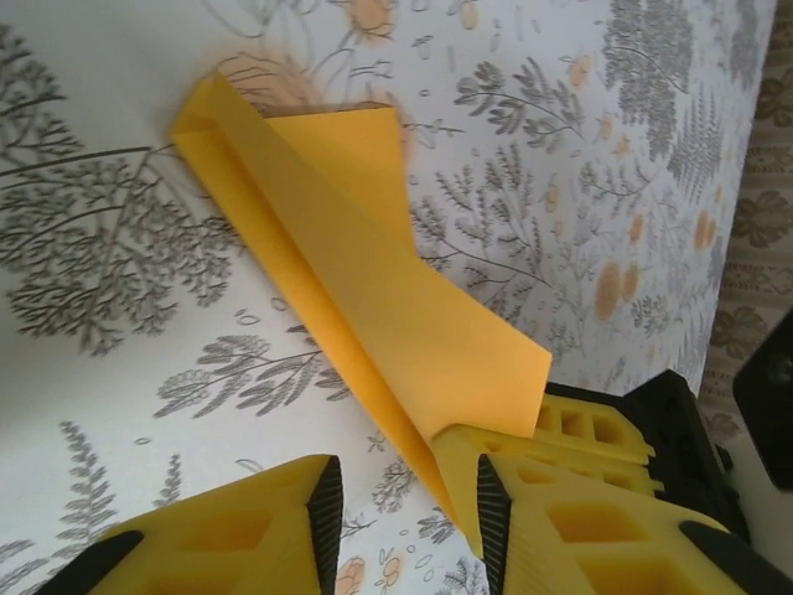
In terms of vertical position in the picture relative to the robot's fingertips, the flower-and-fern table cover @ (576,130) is further up.
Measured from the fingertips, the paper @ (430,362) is 4 centimeters away.
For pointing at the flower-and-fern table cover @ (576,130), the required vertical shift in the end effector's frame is up.
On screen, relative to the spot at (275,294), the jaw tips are lower.
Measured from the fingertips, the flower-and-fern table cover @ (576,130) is 22 centimeters away.
